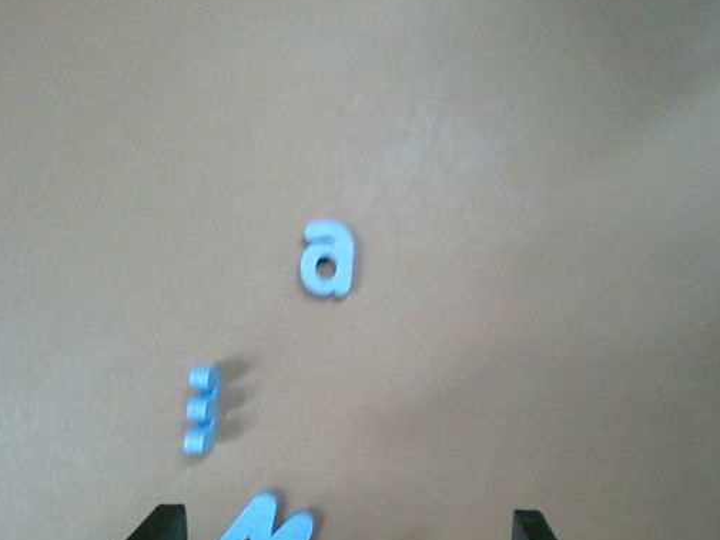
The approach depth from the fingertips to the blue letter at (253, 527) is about 0.08 m.
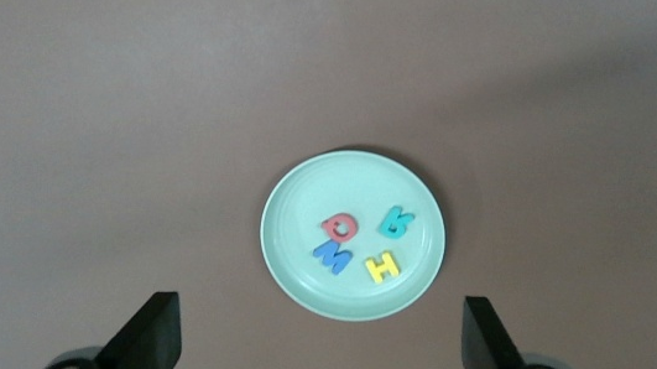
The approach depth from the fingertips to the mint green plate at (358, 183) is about 0.36 m.
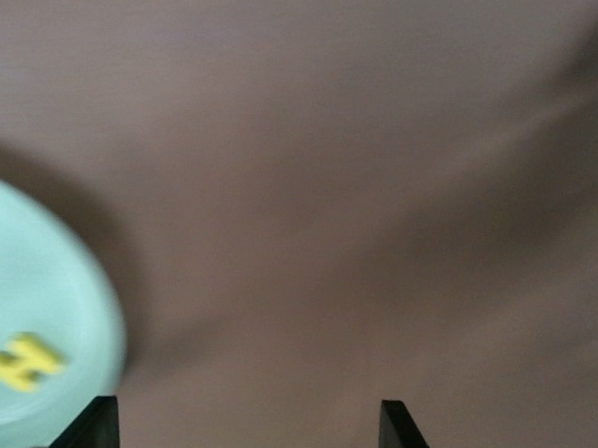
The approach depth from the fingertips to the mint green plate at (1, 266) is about 0.08 m.
